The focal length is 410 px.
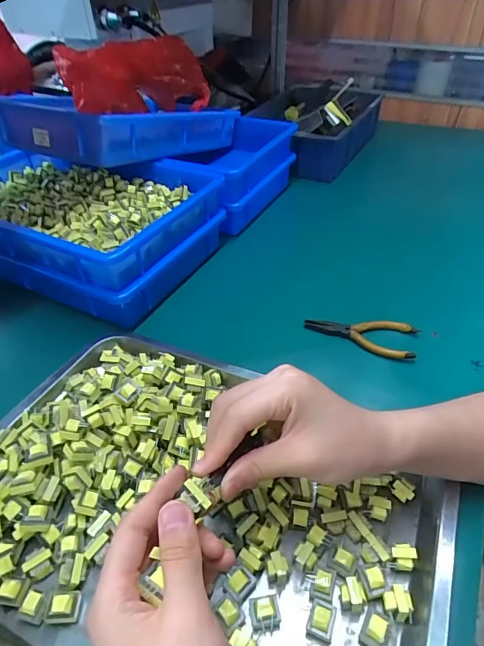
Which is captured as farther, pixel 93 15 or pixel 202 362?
pixel 93 15

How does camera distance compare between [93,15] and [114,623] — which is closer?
[114,623]

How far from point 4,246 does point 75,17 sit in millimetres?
569

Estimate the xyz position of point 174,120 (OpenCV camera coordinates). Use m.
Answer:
(-0.102, -0.305, 0.615)

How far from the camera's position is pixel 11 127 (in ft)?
1.903

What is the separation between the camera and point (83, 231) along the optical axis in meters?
0.522

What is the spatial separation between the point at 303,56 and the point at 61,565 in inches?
49.40

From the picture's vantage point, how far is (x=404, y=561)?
0.946 feet

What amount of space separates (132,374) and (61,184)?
1.265ft

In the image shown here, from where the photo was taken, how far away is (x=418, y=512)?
32.7 cm

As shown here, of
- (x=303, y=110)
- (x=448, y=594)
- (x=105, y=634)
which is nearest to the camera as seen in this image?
(x=105, y=634)

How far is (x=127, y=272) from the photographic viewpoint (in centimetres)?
46.7

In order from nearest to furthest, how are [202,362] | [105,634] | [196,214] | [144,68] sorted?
[105,634]
[202,362]
[196,214]
[144,68]

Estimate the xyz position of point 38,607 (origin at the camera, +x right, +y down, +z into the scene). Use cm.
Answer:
(-13.7, 19.2, 27.6)

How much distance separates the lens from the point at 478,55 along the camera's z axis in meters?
0.894

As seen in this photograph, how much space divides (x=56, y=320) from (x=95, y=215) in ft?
0.551

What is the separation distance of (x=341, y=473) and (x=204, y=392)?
0.569 ft

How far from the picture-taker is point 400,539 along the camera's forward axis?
1.046 feet

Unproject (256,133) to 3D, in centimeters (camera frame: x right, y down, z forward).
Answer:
(2.7, -36.2, 78.0)

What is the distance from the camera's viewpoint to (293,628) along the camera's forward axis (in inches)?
11.00

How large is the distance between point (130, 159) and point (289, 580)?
534mm

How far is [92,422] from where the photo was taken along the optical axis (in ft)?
1.145

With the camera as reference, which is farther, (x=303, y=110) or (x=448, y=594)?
(x=303, y=110)
